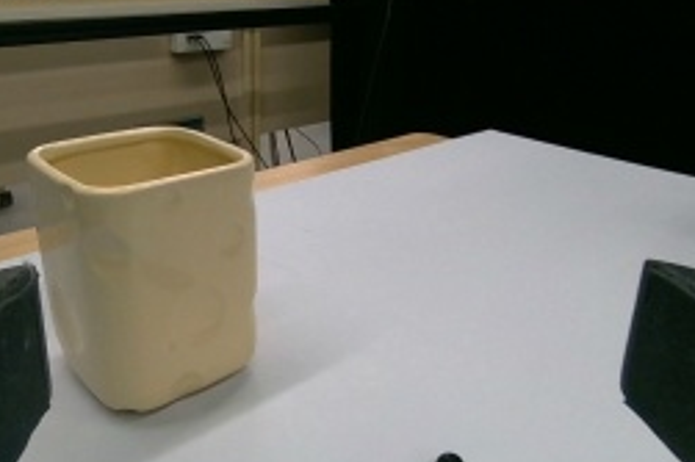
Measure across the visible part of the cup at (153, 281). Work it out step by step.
Actual size ≈ 13.4 cm
Endpoints: (136, 128), (167, 405)
Size in pixels = √((167 − 136)² + (405 − 128)²) = 279 px
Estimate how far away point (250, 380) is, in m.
0.296
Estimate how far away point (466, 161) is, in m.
0.624
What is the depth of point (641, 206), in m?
0.510
